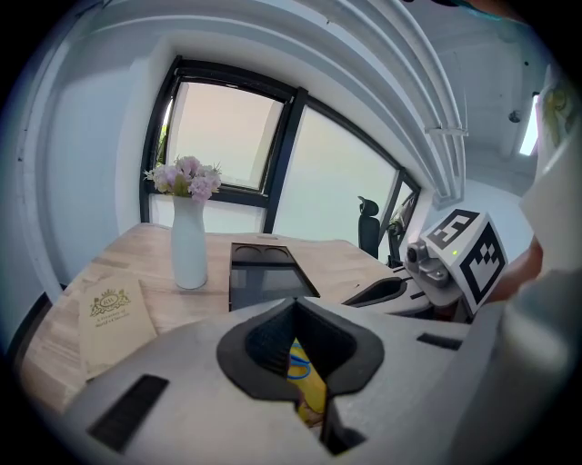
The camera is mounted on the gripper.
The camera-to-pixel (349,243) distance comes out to one hundred four centimetres.
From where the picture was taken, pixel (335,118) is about ninety-eight centimetres away.
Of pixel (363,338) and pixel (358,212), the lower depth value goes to pixel (363,338).
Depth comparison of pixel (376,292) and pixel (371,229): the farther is pixel (371,229).
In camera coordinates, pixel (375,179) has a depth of one hundred fifty-one centimetres.
